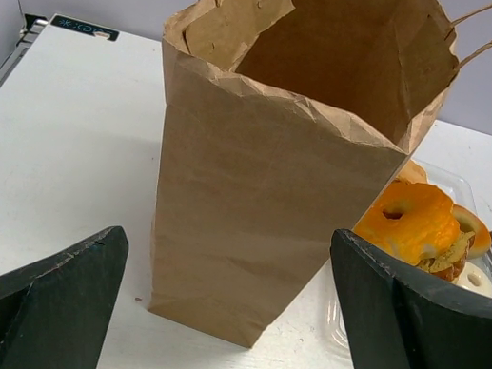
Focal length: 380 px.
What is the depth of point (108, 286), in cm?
13.4
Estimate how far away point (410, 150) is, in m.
0.178
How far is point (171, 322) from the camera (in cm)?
39.4
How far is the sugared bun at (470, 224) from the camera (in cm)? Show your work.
True span ≈ 7.4 cm
Edge pixels: (465, 208), (482, 255)
Span in the image = √((482 - 465)² + (255 - 208)²) = 50 px
Distance from the camera = focal length · true span / span in the image = 380 · 7.4 / 50 = 56.2 cm
